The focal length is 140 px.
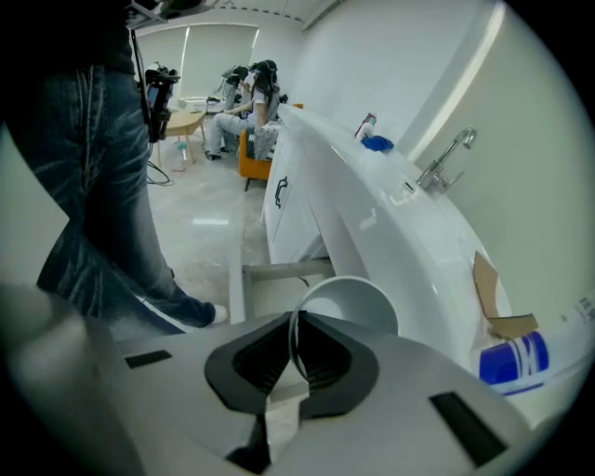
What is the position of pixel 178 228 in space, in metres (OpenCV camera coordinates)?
(-0.849, -0.102, 0.818)

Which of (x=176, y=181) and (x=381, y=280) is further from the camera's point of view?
(x=176, y=181)

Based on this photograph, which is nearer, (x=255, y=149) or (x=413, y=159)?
(x=413, y=159)

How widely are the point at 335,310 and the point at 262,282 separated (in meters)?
0.22

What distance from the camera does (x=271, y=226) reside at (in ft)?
2.37

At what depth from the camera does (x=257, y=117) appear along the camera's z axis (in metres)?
1.04

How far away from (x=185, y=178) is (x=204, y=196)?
0.39m

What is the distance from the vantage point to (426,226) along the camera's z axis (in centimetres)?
29.9

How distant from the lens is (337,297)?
12.2cm

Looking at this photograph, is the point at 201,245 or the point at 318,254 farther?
the point at 201,245

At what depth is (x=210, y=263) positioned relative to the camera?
0.78 m

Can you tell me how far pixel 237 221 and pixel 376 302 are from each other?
3.468 feet

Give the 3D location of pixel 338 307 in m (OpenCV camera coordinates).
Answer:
(0.041, 0.064, 0.127)

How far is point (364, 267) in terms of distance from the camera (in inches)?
4.72

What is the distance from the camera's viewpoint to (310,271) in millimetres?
335

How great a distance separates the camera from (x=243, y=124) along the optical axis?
3.742ft

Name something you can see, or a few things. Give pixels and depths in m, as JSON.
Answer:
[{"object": "white cup", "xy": [358, 302], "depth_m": 0.116}]

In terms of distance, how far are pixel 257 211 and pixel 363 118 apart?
3.305ft
